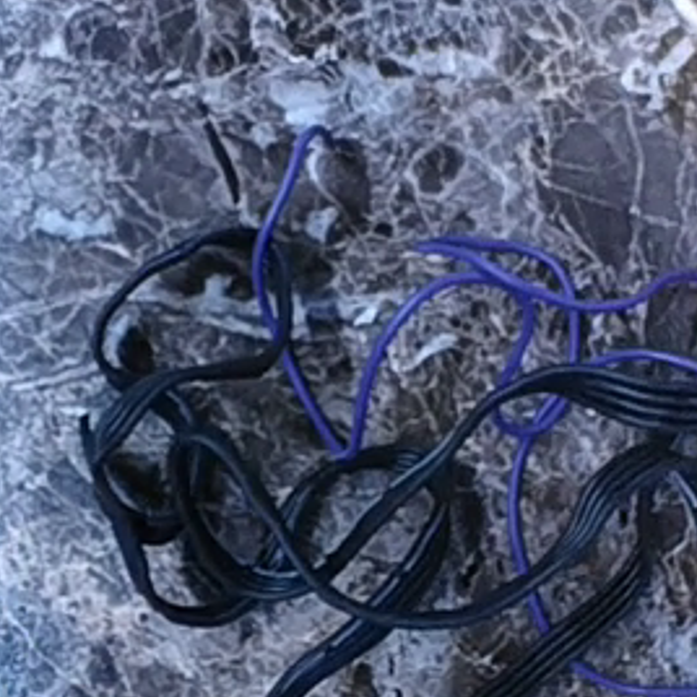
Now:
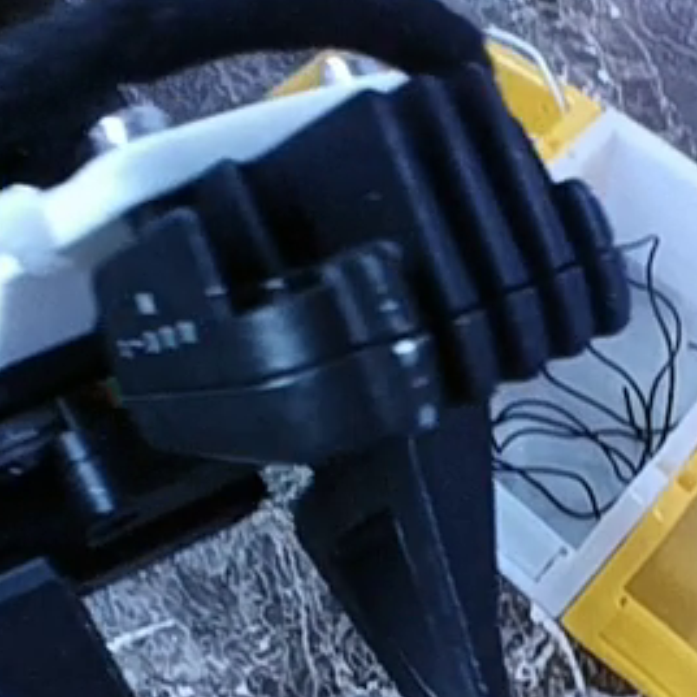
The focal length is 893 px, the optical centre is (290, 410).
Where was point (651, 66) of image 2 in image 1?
out of view
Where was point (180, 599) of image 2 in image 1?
out of view
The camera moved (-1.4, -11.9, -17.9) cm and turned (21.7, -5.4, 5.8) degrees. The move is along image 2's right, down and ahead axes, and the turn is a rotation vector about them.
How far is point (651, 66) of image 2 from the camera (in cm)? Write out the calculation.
Match in image 1: out of view, so can't triangulate
Depth by eye ≈ 47.1 cm
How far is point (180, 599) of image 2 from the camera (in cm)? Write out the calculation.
Match in image 1: out of view, so can't triangulate
Depth by eye ≈ 38.1 cm
